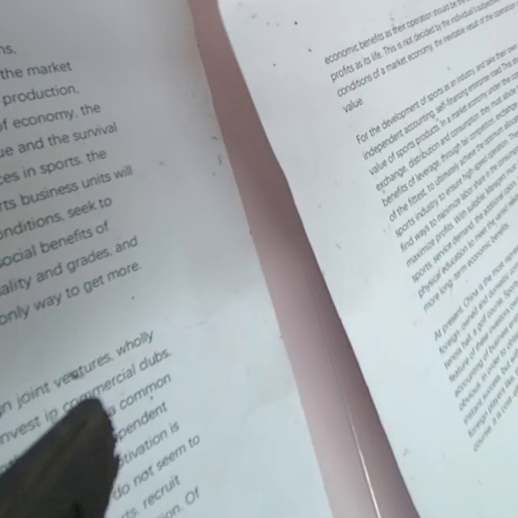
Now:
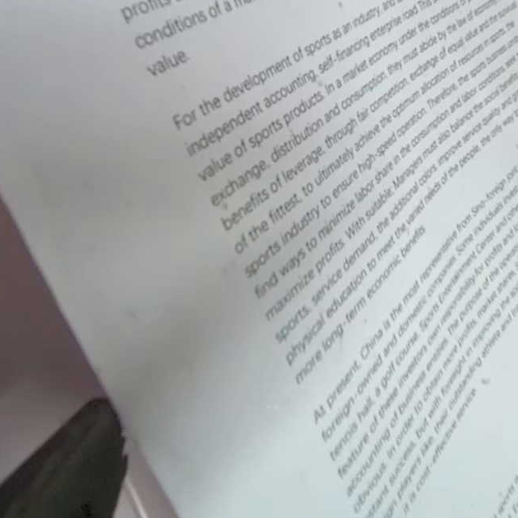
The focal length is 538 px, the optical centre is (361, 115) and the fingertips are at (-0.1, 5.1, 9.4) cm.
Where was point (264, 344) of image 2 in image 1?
[405, 280]
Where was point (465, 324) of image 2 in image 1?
out of view
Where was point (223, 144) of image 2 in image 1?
[382, 154]
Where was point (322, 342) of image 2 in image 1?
[439, 288]
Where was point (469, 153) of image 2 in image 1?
out of view
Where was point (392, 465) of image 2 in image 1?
[484, 387]
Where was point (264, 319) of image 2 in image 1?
[405, 265]
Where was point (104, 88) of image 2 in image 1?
[323, 119]
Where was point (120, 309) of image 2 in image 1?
[333, 242]
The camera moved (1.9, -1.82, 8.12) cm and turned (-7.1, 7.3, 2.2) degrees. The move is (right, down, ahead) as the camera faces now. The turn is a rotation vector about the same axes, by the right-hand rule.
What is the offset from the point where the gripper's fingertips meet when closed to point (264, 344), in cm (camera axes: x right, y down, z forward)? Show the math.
Same point in image 1: (405, 280)
Lens distortion: small
Without the rotation = (405, 280) rotated by (7.1, -7.3, -2.2) degrees = (341, 209)
Disparity in y = 209 - 344 = -135 px
Pixels from centre = 209 - 115 = 94 px
Depth = (focal length * move down - pixels from centre * move ahead) / disparity = (538 * (-1.82) - 94 * 8.12) / (-135) = (-979.16 - 763.28) / (-135) = -1742.44 / (-135) = 12.9 cm
Right of the camera: about -2.3 cm
Down from the camera: about 5.1 cm
Offset = (right, down, depth) - fingertips = (-2.3, 5.1, 12.9) - (-0.1, 5.1, 9.4) = (-2.2, 0.0, 3.5) cm
Is that point where the fingertips would close? no
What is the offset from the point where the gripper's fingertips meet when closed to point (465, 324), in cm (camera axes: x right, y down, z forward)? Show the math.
Same point in image 1: out of view, so can't triangulate
Depth by eye: about 18.0 cm
Right of the camera: about 3.5 cm
Down from the camera: about 6.5 cm
Offset = (right, down, depth) - fingertips = (3.5, 6.5, 18.0) - (-0.1, 5.1, 9.4) = (3.6, 1.4, 8.6) cm
Is that point where the fingertips would close? no
